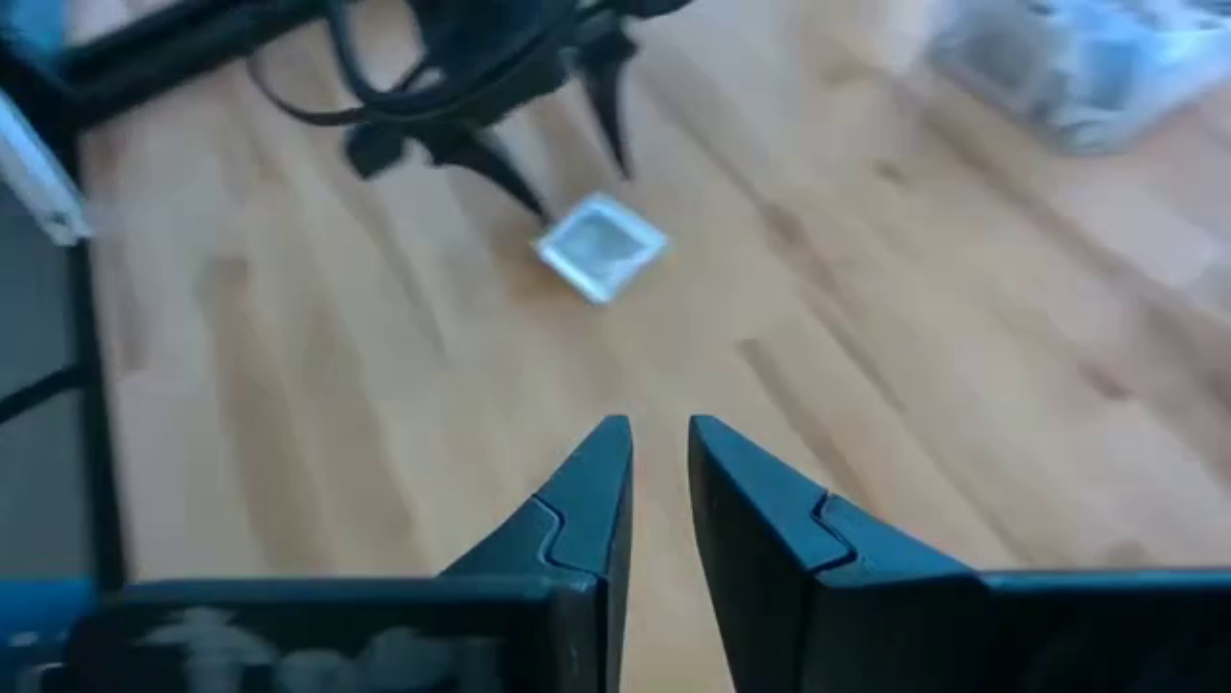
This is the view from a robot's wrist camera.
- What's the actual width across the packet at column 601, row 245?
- Close to 56 mm.
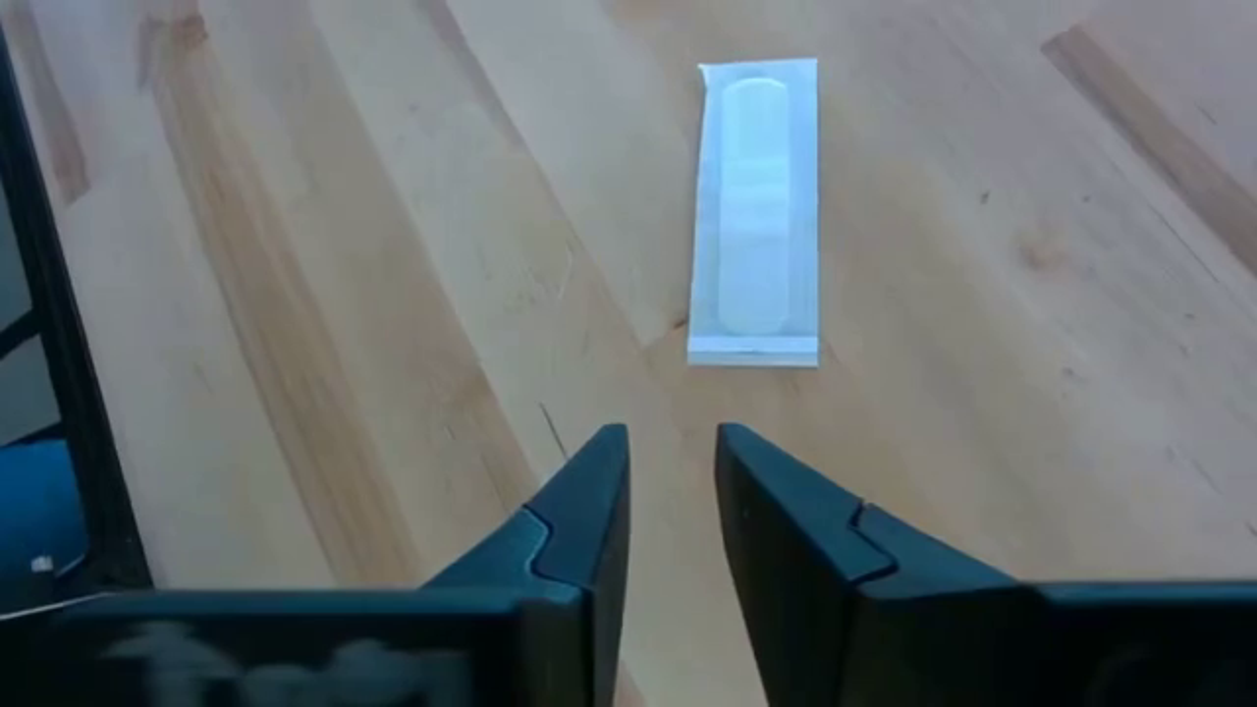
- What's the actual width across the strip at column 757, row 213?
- Close to 34 mm.
